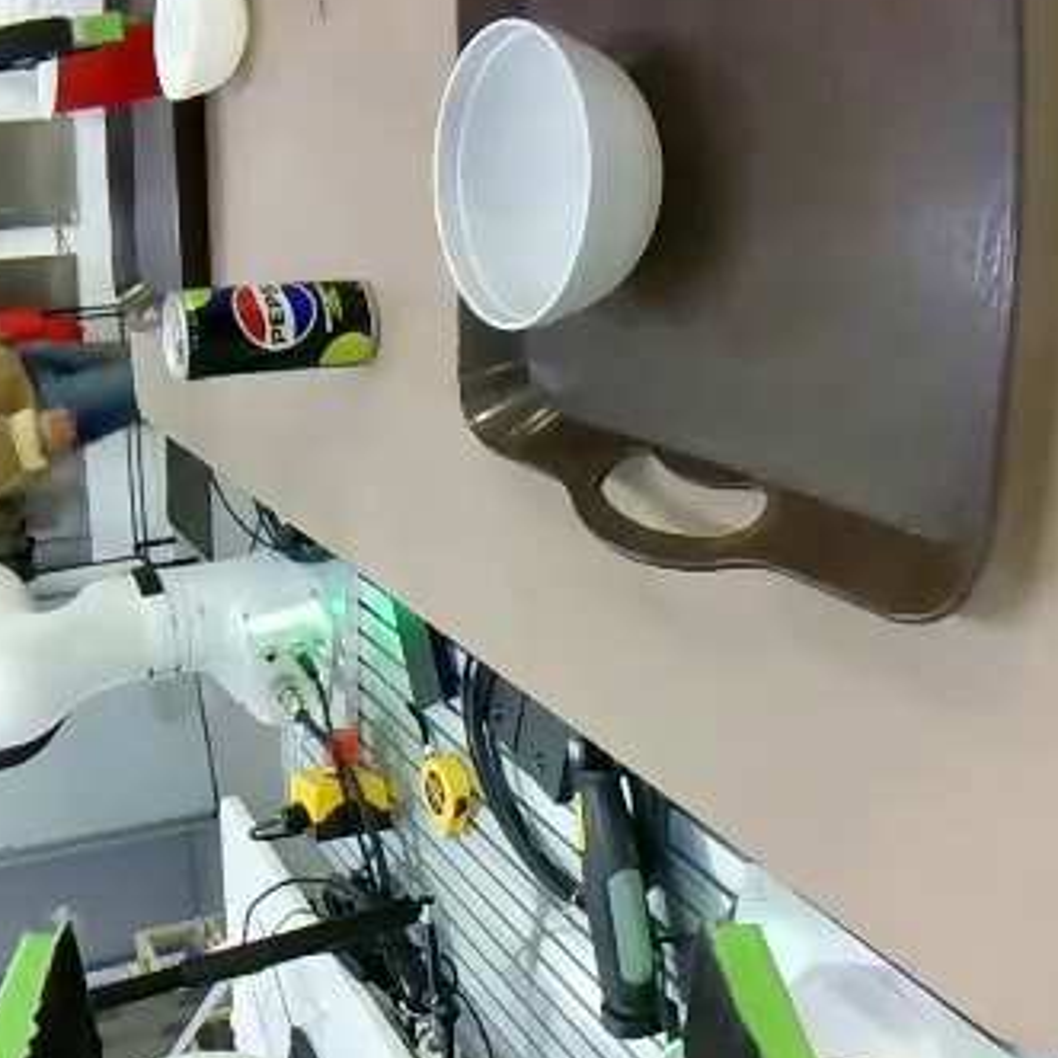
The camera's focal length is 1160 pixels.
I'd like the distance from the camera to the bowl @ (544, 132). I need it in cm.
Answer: 41.2 cm
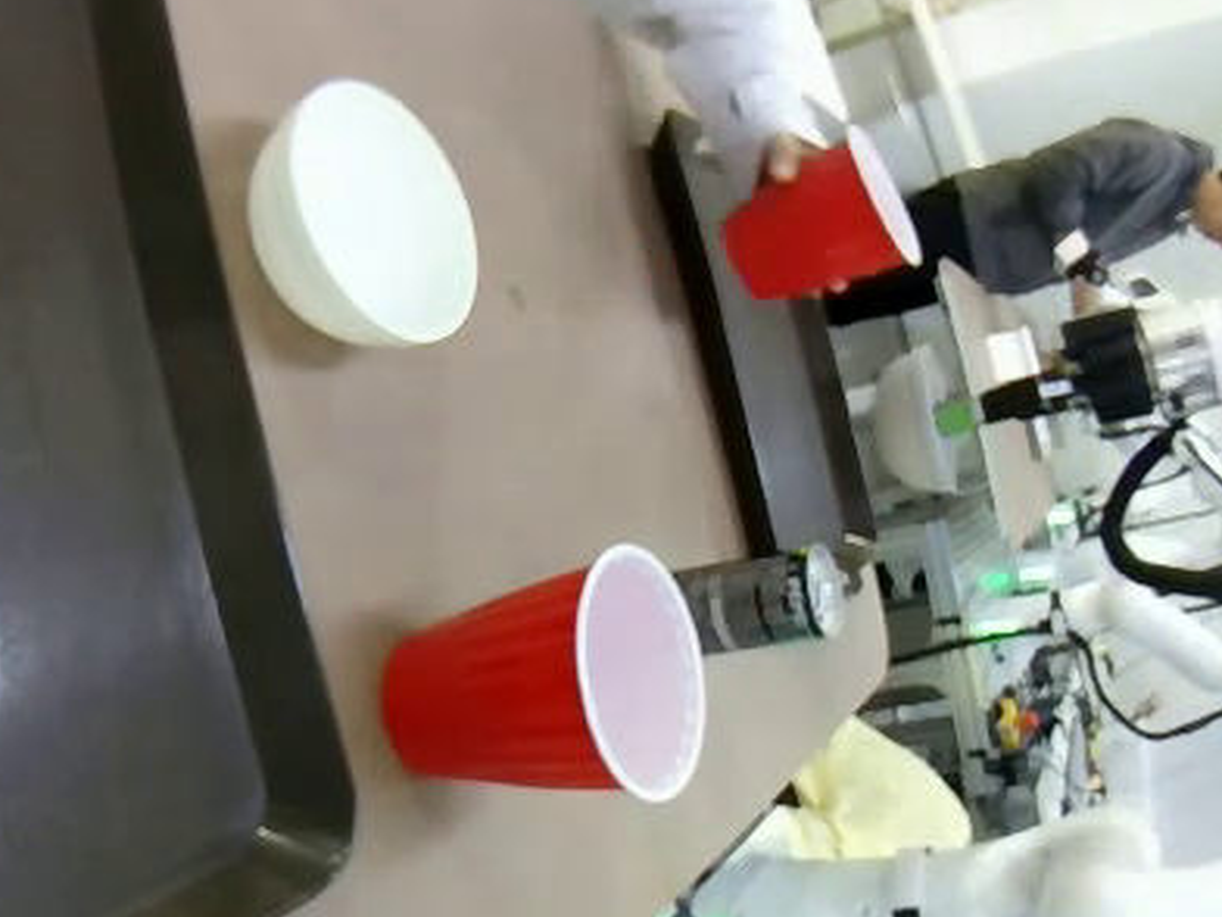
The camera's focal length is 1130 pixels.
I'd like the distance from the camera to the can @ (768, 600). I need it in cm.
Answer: 58.8 cm
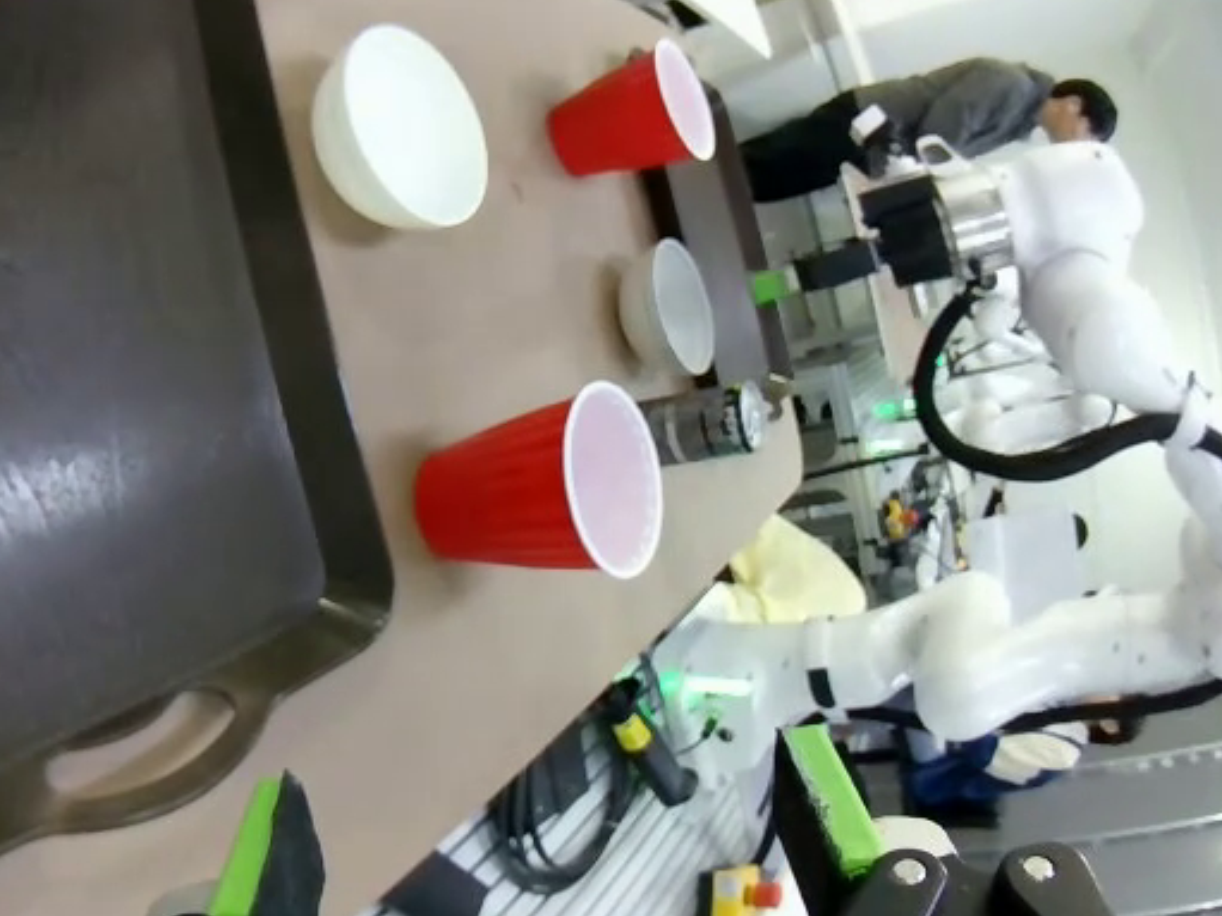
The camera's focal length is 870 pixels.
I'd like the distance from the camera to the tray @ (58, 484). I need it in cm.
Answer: 28.5 cm
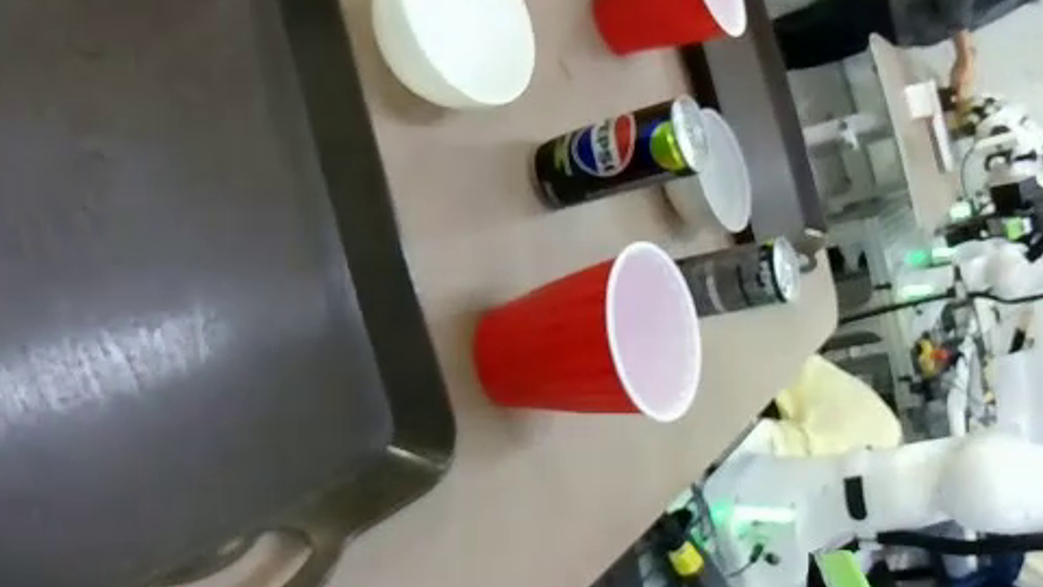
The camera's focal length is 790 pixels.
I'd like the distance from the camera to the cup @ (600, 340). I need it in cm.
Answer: 38.9 cm
